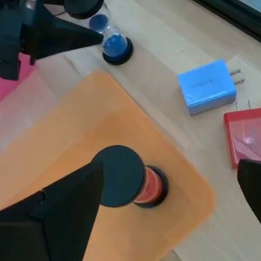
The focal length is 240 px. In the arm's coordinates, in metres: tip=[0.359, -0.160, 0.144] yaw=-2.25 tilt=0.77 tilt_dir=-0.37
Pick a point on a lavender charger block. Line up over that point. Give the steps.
Lavender charger block: pixel (206, 86)
Where the gripper would land: (201, 199)
Error right in the image ≈ 0.015 m
Error up in the image ≈ 0.118 m
Image right, in the arm's axes = (cos(yaw), sin(yaw)) = (cos(-2.25), sin(-2.25)) = (-0.628, -0.778)
Image up, in the arm's axes = (-sin(yaw), cos(yaw)) = (0.778, -0.628)
Move = error right × image right + error up × image up = 0.015 × (-0.628, -0.778) + 0.118 × (0.778, -0.628) = (0.082, -0.086) m
Target = tip + move = (0.359, -0.160) + (0.082, -0.086) = (0.441, -0.246) m
Distance to move = √(0.082² + (-0.086)²) = 0.119 m
Lined up to begin with (within 0.02 m)? 0.119 ≥ 0.02, so no
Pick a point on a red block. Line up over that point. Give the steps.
Red block: pixel (251, 135)
Where the gripper would land: (201, 199)
Error right in the image ≈ 0.054 m
Error up in the image ≈ 0.058 m
Image right, in the arm's axes = (cos(yaw), sin(yaw)) = (cos(-2.25), sin(-2.25)) = (-0.628, -0.778)
Image up, in the arm's axes = (-sin(yaw), cos(yaw)) = (0.778, -0.628)
Move = error right × image right + error up × image up = 0.054 × (-0.628, -0.778) + 0.058 × (0.778, -0.628) = (0.011, -0.078) m
Target = tip + move = (0.359, -0.160) + (0.011, -0.078) = (0.370, -0.238) m
Distance to move = √(0.011² + (-0.078)²) = 0.079 m
Lined up to begin with (within 0.02 m)? 0.079 ≥ 0.02, so no
